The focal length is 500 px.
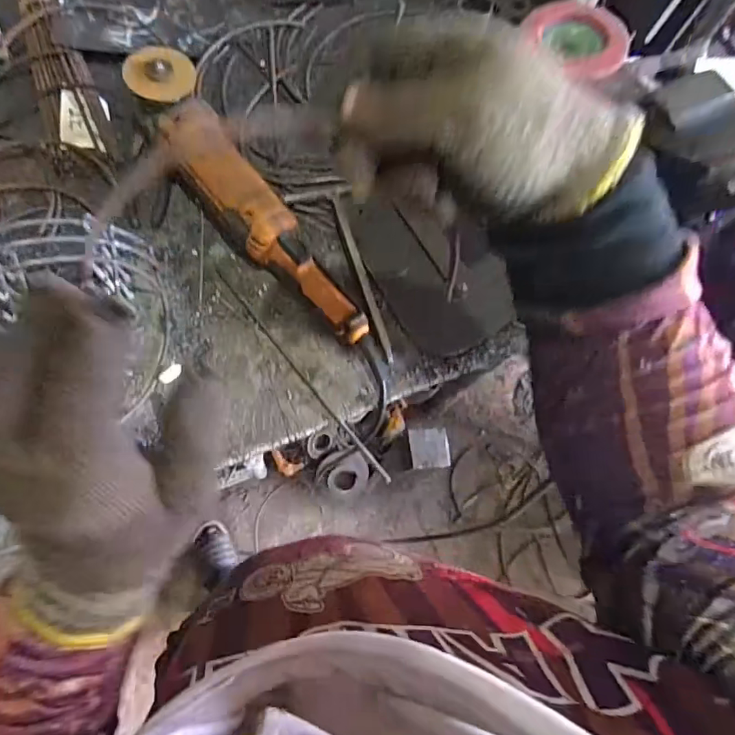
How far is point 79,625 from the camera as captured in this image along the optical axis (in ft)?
0.722

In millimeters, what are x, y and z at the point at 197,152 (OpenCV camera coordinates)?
(-183, -225, 503)

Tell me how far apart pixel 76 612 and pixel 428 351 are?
0.395m

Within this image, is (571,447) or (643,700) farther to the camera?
(571,447)

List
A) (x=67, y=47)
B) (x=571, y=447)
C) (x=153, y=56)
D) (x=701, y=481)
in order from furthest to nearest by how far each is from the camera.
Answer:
(x=67, y=47), (x=153, y=56), (x=571, y=447), (x=701, y=481)

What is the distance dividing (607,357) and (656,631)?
5.16 inches

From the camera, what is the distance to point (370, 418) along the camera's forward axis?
51.54 inches

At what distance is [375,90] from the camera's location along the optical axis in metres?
0.229

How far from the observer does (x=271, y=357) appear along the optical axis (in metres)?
0.510

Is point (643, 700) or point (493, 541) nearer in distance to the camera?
point (643, 700)

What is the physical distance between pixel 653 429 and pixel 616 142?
141 millimetres

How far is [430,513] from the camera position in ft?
4.394

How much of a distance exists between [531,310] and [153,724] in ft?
0.934

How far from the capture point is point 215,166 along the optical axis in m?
0.499

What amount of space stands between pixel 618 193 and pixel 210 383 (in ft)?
0.675

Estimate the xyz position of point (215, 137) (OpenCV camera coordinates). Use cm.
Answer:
(-16.7, -24.4, 51.3)

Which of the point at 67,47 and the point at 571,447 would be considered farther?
the point at 67,47

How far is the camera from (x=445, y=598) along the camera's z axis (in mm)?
340

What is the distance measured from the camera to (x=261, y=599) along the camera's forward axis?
1.073 ft

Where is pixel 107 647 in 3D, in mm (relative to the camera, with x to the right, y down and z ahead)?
(-133, 143, 232)

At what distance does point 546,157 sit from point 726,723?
230 millimetres

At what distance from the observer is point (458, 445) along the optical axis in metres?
1.394

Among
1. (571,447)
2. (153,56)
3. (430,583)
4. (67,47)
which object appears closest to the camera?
(571,447)
